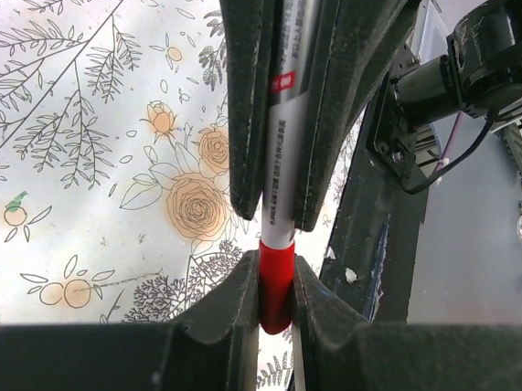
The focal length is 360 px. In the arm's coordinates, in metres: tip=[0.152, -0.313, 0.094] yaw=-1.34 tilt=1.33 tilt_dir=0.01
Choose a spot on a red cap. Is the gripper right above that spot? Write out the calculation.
Red cap: pixel (275, 263)
Going straight down, the gripper lands at: (192, 282)
Gap right in the picture ≈ -0.026 m (measured in the arm's xy plane; from this camera angle, the point appears right of the landing spot)
Gap up in the picture ≈ -0.011 m (measured in the arm's xy plane; from this camera angle, the point appears above the landing spot)
Picture right, in the arm's axes = (cos(yaw), sin(yaw)) = (cos(-1.34), sin(-1.34)) = (0.229, -0.973)
Picture up, in the arm's axes = (-sin(yaw), cos(yaw)) = (0.973, 0.229)
Move = gap right × picture right + gap up × picture up = -0.026 × (0.229, -0.973) + (-0.011) × (0.973, 0.229) = (-0.017, 0.023) m
Target = tip + move = (0.152, -0.313) + (-0.017, 0.023) = (0.135, -0.290) m
Distance to move = √((-0.017)² + 0.023²) = 0.029 m
Lined up (within 0.02 m)? 0.029 ≥ 0.02, so no
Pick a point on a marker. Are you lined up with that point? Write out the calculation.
Marker: pixel (290, 81)
Going straight down, the gripper lands at: (192, 282)
Gap right in the picture ≈ -0.055 m (measured in the arm's xy plane; from this camera angle, the point appears right of the landing spot)
Gap up in the picture ≈ 0.016 m
Picture right, in the arm's axes = (cos(yaw), sin(yaw)) = (cos(-1.34), sin(-1.34)) = (0.229, -0.973)
Picture up, in the arm's axes = (-sin(yaw), cos(yaw)) = (0.973, 0.229)
Move = gap right × picture right + gap up × picture up = -0.055 × (0.229, -0.973) + 0.016 × (0.973, 0.229) = (0.003, 0.057) m
Target = tip + move = (0.152, -0.313) + (0.003, 0.057) = (0.155, -0.256) m
Distance to move = √(0.003² + 0.057²) = 0.057 m
Lined up (within 0.02 m)? 0.057 ≥ 0.02, so no
